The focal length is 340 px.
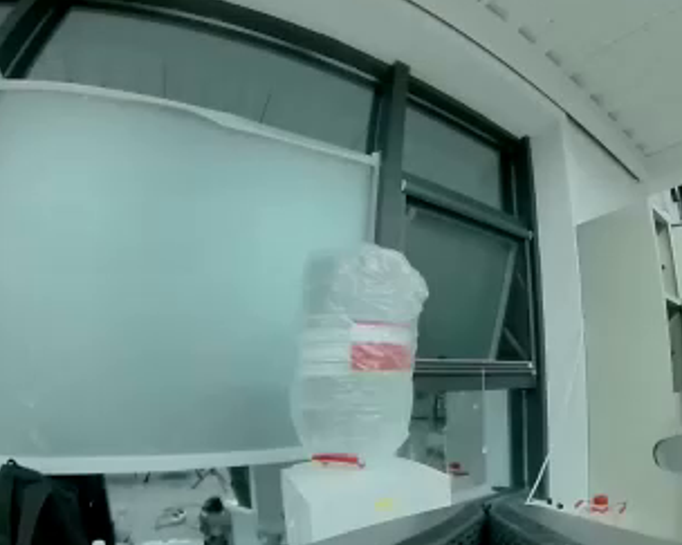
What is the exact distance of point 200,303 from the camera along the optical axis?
1.349 metres

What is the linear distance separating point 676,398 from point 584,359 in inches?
20.10

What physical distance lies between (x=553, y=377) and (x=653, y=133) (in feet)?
7.271

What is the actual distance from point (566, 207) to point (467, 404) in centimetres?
133.7

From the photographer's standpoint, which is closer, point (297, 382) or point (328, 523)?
point (328, 523)

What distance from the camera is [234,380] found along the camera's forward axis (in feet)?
4.335

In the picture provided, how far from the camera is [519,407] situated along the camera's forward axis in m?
1.647

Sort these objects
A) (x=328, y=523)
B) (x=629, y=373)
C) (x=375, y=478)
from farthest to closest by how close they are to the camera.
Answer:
(x=629, y=373)
(x=375, y=478)
(x=328, y=523)

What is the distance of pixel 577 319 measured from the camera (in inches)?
56.84

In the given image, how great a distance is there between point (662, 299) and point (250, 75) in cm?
222.0

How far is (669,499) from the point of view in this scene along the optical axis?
2.459 ft

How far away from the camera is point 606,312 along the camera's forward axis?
4.265 ft

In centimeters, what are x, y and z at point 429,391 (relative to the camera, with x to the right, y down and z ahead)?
(37.5, 53.4, 143.4)

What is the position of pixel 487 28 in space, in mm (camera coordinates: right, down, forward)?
(682, -1422, 1653)

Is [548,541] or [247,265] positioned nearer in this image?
[548,541]

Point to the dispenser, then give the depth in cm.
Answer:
(353, 490), 63.6 cm

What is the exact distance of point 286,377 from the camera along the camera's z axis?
1385mm

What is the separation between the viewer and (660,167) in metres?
1.954
